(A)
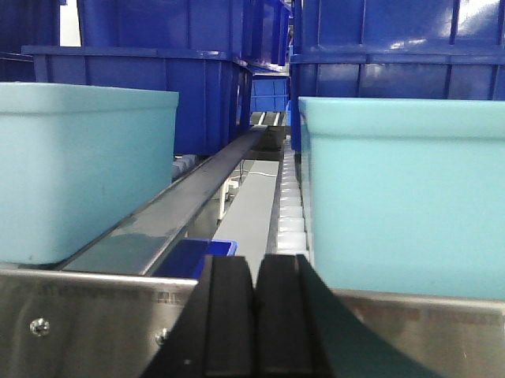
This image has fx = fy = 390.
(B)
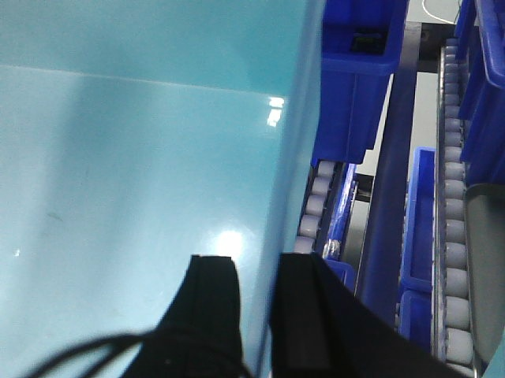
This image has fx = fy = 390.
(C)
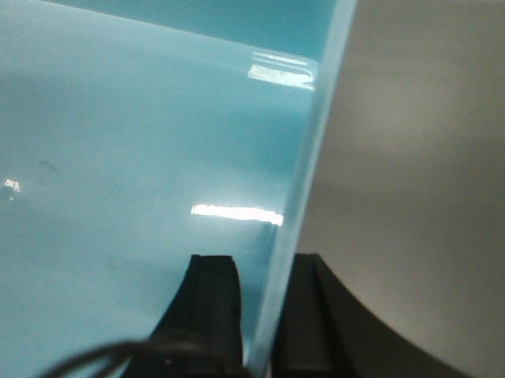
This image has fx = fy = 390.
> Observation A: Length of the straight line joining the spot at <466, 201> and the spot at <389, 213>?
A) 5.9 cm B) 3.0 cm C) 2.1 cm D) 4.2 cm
D
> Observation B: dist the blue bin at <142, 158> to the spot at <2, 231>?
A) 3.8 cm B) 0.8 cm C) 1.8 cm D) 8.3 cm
D
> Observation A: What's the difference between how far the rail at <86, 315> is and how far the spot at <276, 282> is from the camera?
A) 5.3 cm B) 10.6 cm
B
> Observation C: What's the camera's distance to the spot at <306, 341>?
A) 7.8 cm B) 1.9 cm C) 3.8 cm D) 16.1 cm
A
